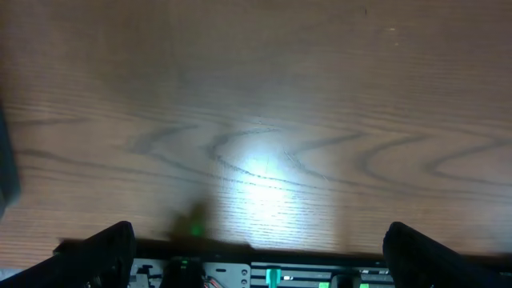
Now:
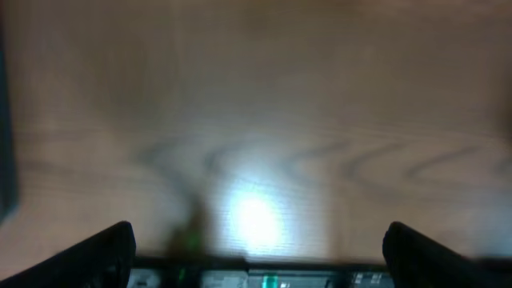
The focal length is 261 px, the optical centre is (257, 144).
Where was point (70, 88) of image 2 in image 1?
[62, 72]
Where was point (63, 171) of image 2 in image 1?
[61, 159]
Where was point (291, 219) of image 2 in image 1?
[297, 212]
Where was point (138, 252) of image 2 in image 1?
[140, 240]
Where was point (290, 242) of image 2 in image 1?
[296, 235]
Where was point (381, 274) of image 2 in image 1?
[387, 270]
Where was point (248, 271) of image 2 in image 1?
[250, 264]
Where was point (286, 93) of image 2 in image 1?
[294, 78]
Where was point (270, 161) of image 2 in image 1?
[276, 151]
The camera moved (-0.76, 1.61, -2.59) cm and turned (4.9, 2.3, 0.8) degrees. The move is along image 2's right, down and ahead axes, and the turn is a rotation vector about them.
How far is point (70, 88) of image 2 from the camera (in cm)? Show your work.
Same point in image 1: (62, 72)
Lens distortion: small
Without the rotation = (62, 72) rotated by (-4.9, -2.3, -0.8) degrees = (48, 96)
Shift in x = 48 − 70 = -22 px
Pixels from centre = 48 − 257 = -209 px
Depth = (focal length × move right − pixels from centre × move ahead) ÷ shift = (261 × (-0.76) − (-209) × (-2.59)) ÷ (-22) = (-198.36 − 541.31) ÷ (-22) = -739.67 ÷ (-22) = 33.6 cm
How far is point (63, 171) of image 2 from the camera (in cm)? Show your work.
Same point in image 1: (61, 159)
Lens distortion: small
Without the rotation = (61, 159) rotated by (-4.9, -2.3, -0.8) degrees = (43, 185)
Shift in x = 43 − 63 = -20 px
Pixels from centre = 43 − 257 = -214 px
Depth = (focal length × move right − pixels from centre × move ahead) ÷ shift = (261 × (-0.76) − (-214) × (-2.59)) ÷ (-20) = (-198.36 − 554.26) ÷ (-20) = -752.62 ÷ (-20) = 37.6 cm
